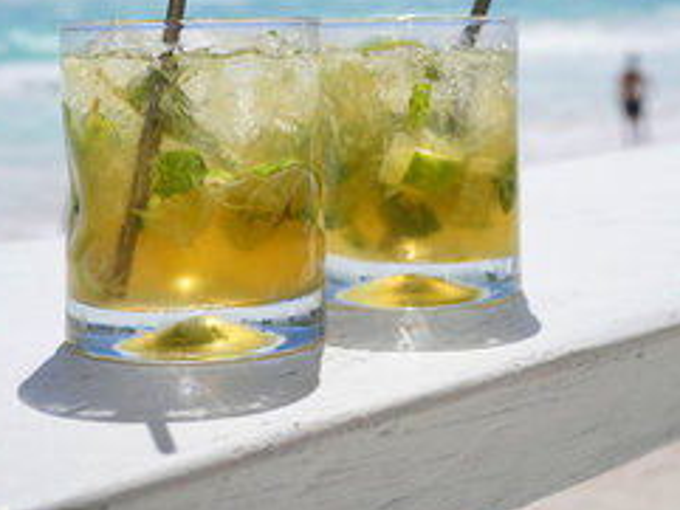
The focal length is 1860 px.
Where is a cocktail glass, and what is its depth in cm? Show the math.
Location: (193, 190)
Opposite edges: (190, 21), (196, 362)
Size in the image = √((196 − 190)² + (362 − 21)²) = 341 px
Actual size ≈ 11.5 cm
Distance from the camera = focal length × actual size / size in the image = 1860 × 11.5 / 341 = 62.7 cm
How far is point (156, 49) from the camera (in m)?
0.623
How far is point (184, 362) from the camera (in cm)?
61.6
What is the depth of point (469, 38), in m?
0.700
